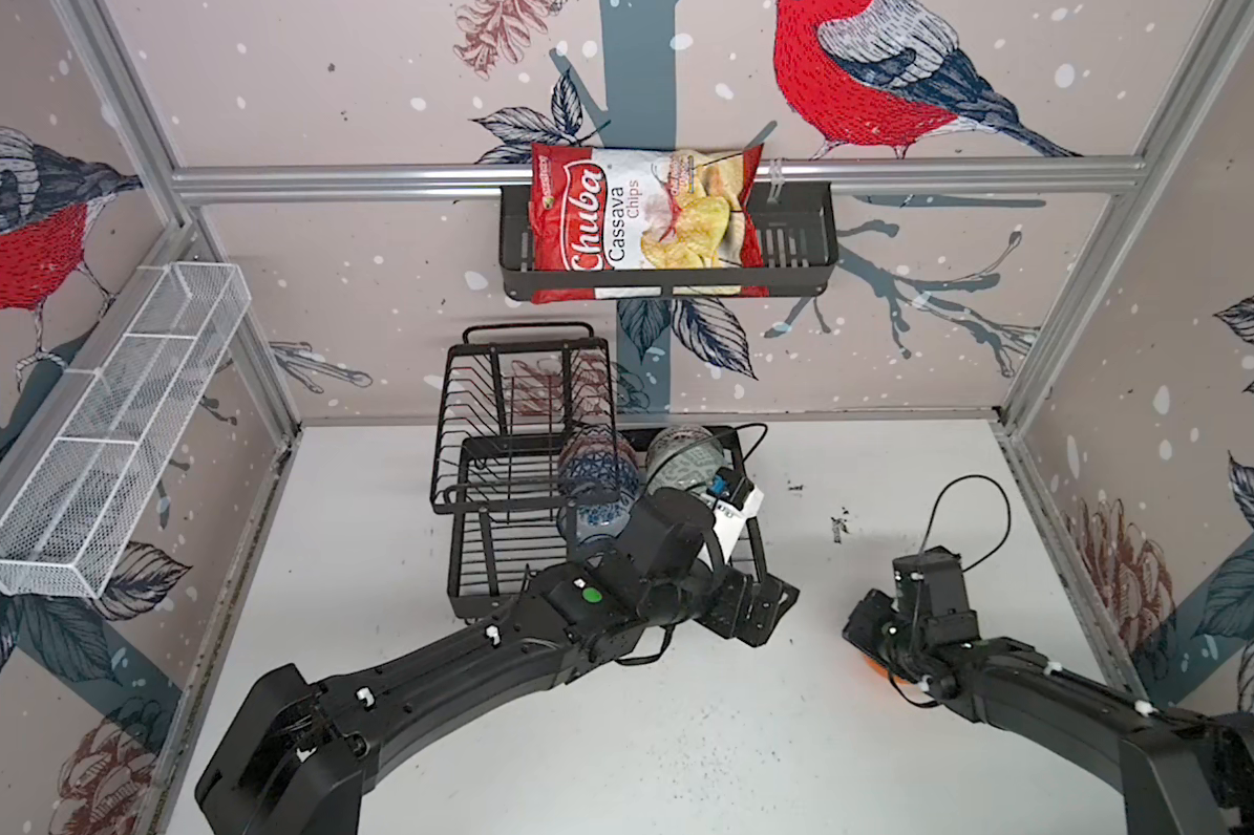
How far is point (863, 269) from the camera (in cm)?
110.1
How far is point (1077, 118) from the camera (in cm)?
91.9
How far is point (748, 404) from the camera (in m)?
1.273
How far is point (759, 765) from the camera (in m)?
0.880
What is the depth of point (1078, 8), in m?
0.849
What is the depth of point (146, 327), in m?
0.874
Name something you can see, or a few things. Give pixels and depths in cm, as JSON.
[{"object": "white wire mesh shelf", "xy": [77, 508], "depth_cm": 73.0}, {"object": "red cassava chips bag", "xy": [594, 208], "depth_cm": 90.7}]
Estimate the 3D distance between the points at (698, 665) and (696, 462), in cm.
30.5
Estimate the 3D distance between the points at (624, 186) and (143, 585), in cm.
74.9
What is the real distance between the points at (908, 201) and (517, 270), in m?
0.531
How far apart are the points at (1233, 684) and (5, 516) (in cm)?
124.4
